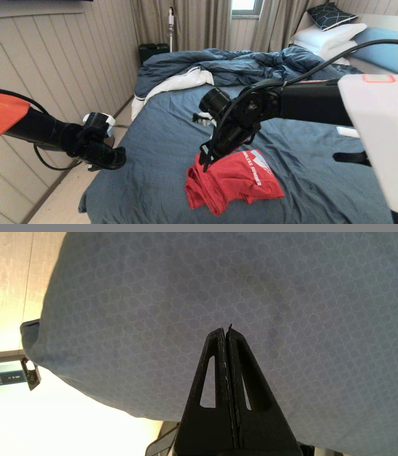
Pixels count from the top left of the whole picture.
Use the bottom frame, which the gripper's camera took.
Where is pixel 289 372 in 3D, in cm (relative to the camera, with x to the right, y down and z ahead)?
(5.6, 1.8, 14.4)

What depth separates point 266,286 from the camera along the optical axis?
125 millimetres

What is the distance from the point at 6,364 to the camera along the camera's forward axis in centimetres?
62.4

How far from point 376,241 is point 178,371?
14.0 centimetres

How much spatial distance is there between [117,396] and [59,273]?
0.303 feet

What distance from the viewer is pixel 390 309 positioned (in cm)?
14.5

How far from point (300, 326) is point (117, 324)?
0.11m

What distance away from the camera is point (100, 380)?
17.1cm

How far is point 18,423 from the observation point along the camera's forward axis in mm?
698

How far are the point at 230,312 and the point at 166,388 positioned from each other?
0.07m

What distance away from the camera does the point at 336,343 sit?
0.478 feet

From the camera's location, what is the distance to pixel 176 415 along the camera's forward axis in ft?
0.62

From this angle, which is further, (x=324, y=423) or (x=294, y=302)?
(x=324, y=423)

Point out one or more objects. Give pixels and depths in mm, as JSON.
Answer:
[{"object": "sheet", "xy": [279, 276], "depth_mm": 125}]

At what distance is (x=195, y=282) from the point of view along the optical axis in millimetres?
127

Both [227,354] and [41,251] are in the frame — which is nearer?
[227,354]

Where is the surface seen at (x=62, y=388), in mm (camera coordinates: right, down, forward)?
(-392, 129, 680)

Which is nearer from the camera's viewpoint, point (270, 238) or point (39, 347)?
point (270, 238)
